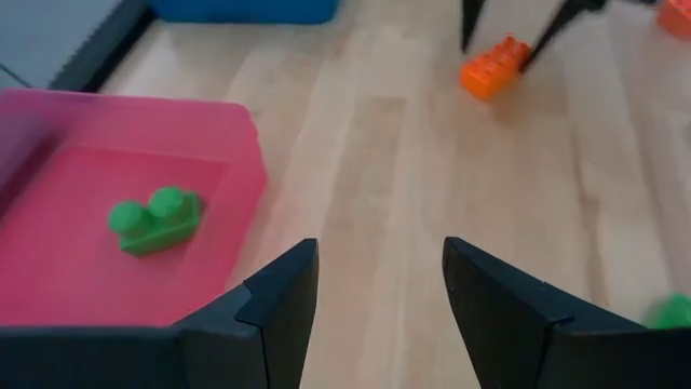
Not the pixel distance, the real one: how far is the point at (620, 59) from the point at (610, 143)? Roughly 10.5 centimetres in a straight line.
How far from the camera would you say the point at (620, 59) is? Estimated at 32.6 centimetres.
I need to know which of the point at (504, 353) and the point at (556, 282) is farther from the camera. The point at (556, 282) sits farther back.
Calculate the distance from the point at (629, 299) to the point at (504, 353). The distance is about 21.4 centimetres.
Please report the distance between the lens and the point at (629, 299). Around 22.2 centimetres.
